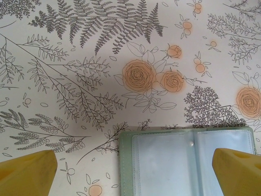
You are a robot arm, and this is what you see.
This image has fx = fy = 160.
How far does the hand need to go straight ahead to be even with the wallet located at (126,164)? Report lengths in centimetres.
4.8 cm

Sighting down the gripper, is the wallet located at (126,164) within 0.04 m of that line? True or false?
false

